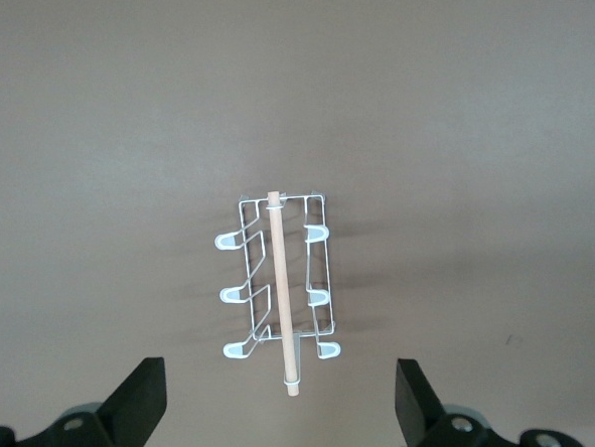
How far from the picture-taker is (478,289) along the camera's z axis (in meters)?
0.634

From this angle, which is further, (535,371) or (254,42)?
(535,371)

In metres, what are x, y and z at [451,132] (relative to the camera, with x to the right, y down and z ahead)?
(0.241, -0.142, 0.608)

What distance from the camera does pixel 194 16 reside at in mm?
593

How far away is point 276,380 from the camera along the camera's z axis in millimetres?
653

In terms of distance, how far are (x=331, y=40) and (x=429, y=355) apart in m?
0.531

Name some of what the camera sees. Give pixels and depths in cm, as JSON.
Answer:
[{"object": "rack", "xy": [279, 291], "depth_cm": 46.0}]

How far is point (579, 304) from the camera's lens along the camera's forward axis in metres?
0.635

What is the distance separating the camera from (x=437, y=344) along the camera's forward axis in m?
0.644

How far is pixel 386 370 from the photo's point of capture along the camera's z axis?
2.131 feet

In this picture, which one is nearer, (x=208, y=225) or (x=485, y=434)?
(x=485, y=434)

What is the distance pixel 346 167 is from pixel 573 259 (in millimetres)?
405

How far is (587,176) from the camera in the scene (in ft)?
2.012

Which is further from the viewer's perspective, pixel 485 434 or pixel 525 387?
pixel 525 387

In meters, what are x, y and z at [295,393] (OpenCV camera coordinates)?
(-0.002, 0.211, 0.477)

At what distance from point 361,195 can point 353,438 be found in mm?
420

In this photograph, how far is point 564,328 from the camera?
0.640m

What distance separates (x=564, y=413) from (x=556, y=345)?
0.126 m
